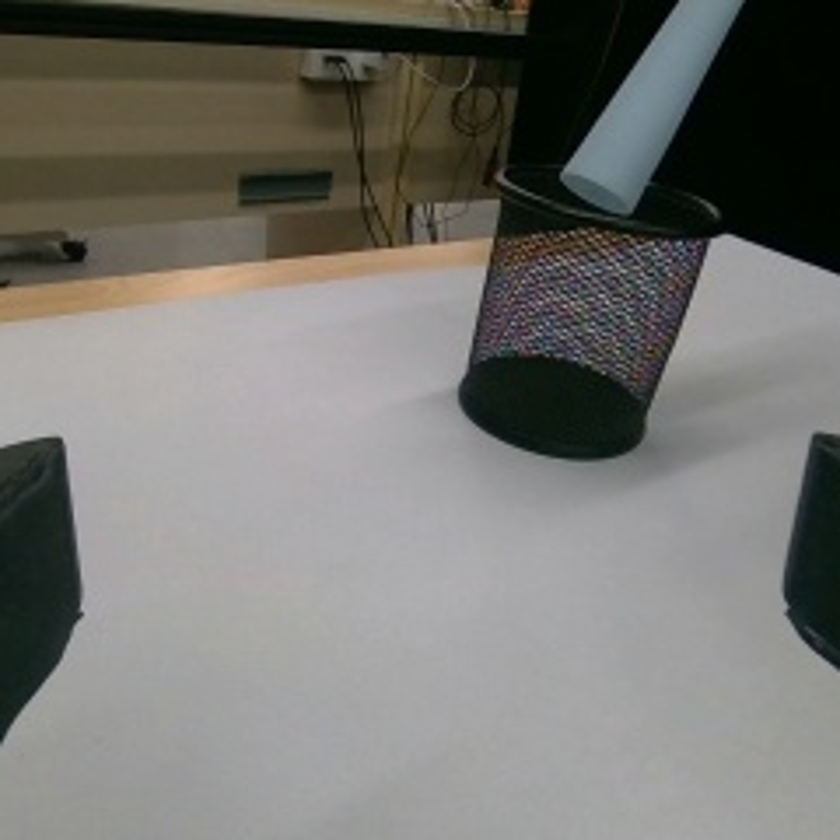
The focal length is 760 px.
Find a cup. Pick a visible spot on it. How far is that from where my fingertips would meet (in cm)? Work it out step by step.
Where the fingertips would meet: pixel (412, 470), depth ≈ 11.4 cm
Cup: pixel (589, 274), depth ≈ 27.7 cm
Ahead = object depth - fingertip depth = 27.7 - 11.4 = 16.3 cm
Right of the fingertips ≈ 7.9 cm
Down from the fingertips ≈ -6.1 cm
Total distance = √(ahead² + right² + down²) = √(16.3² + 7.9² + (-6.1)²) = 19.1 cm
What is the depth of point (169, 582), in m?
0.23
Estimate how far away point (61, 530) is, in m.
0.09
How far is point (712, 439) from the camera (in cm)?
33.6
